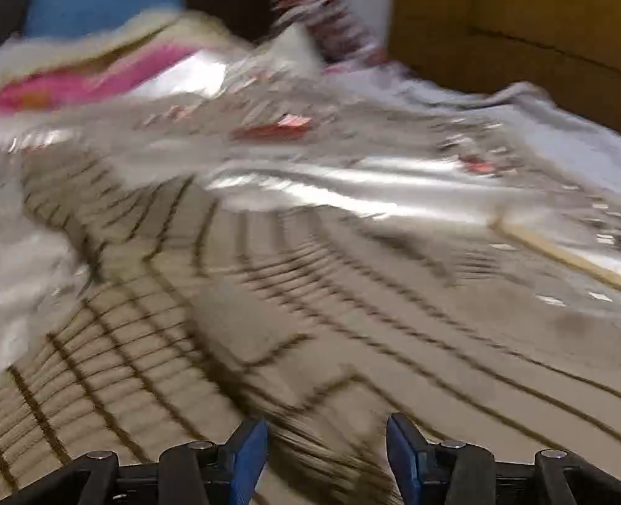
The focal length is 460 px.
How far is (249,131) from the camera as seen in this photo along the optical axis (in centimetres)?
64.0

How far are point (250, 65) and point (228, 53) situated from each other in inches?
2.00

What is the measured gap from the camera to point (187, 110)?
2.248 ft

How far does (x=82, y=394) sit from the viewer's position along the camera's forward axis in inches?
7.26

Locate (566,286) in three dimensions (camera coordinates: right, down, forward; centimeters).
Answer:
(20.6, 2.2, 32.9)

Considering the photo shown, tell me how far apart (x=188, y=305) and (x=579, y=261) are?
1.131 ft

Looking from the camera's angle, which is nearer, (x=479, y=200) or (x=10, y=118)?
(x=479, y=200)

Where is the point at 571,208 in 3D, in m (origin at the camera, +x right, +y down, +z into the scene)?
(0.300, -0.060, 0.472)

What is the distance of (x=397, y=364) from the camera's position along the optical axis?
231mm

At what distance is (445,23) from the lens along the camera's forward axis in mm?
1941

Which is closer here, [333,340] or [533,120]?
[333,340]

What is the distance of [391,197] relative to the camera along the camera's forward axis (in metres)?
0.415

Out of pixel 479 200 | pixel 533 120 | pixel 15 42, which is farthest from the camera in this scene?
pixel 533 120

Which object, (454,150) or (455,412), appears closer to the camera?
(455,412)

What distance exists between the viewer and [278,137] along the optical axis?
2.015 feet

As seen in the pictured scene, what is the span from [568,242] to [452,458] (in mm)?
403

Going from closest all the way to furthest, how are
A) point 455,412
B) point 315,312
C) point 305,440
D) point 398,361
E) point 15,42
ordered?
point 305,440 < point 455,412 < point 398,361 < point 315,312 < point 15,42

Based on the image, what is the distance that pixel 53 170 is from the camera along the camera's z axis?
0.384 m

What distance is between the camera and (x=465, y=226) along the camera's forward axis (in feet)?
1.326

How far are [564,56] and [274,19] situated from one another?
124.2cm

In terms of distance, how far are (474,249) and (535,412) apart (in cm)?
17.1

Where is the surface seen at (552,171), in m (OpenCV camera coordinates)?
(0.326, -0.120, 0.559)

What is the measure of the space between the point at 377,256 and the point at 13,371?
0.236 m
